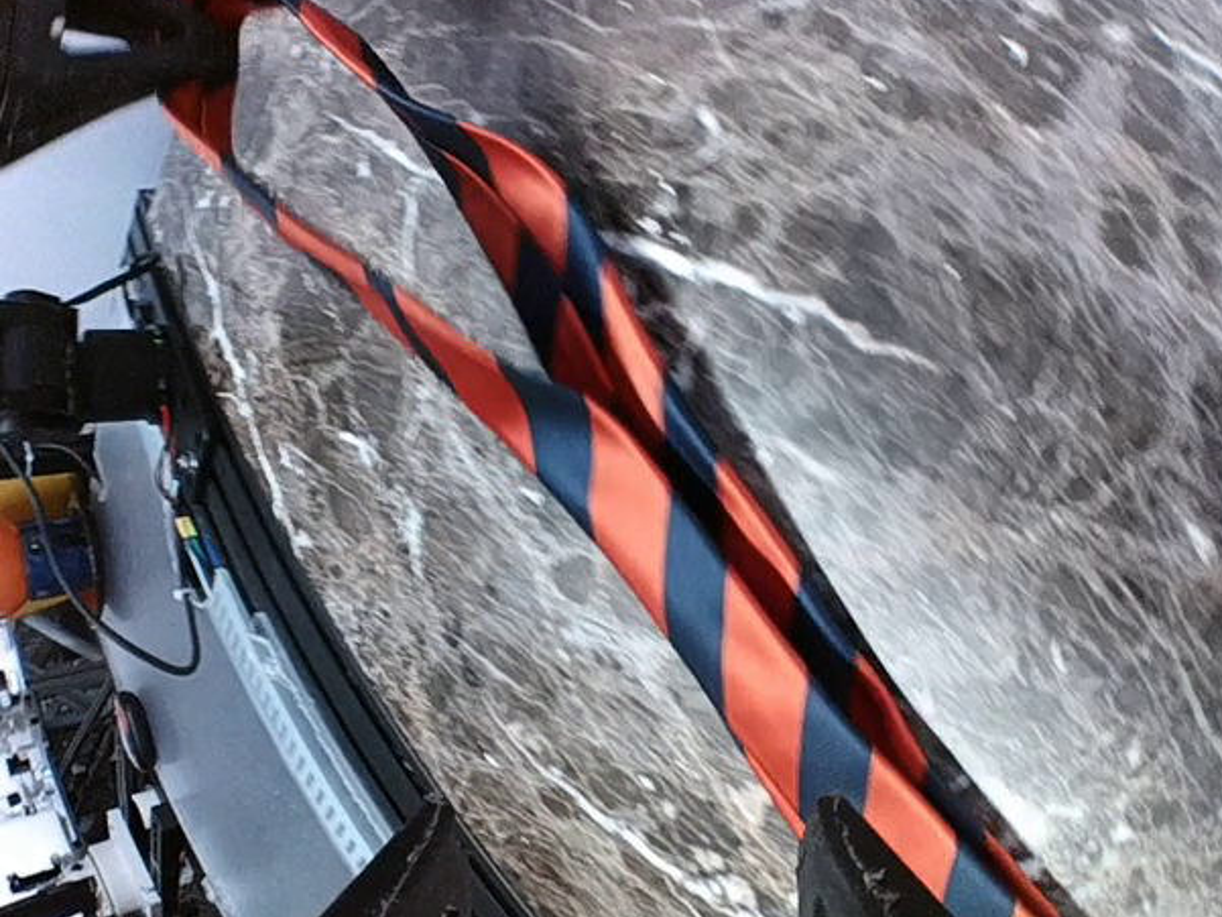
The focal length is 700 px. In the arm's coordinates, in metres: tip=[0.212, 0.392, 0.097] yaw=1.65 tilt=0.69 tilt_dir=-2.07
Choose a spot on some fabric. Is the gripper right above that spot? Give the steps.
Fabric: at (606, 434)
Going straight down, the gripper lands at: (812, 682)
Gap right in the picture ≈ -0.057 m
Gap up in the picture ≈ 0.057 m
Picture right, in the arm's axes = (cos(yaw), sin(yaw)) = (cos(1.65), sin(1.65)) = (-0.079, 0.997)
Picture up, in the arm's axes = (-sin(yaw), cos(yaw)) = (-0.997, -0.079)
Move = gap right × picture right + gap up × picture up = -0.057 × (-0.079, 0.997) + 0.057 × (-0.997, -0.079) = (-0.052, -0.061) m
Target = tip + move = (0.212, 0.392) + (-0.052, -0.061) = (0.160, 0.331) m
Distance to move = √((-0.052)² + (-0.061)²) = 0.080 m
Lined up (within 0.02 m)? 0.080 ≥ 0.02, so no
